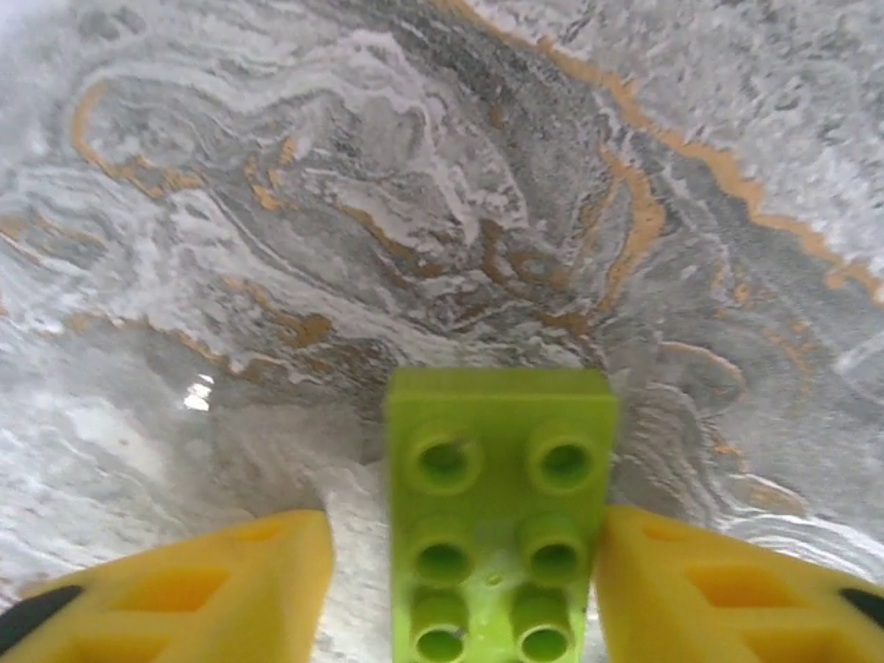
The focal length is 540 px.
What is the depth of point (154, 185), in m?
0.07
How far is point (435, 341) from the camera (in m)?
0.08
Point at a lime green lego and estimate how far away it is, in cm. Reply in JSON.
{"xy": [499, 452], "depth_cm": 7.4}
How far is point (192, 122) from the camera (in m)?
0.07
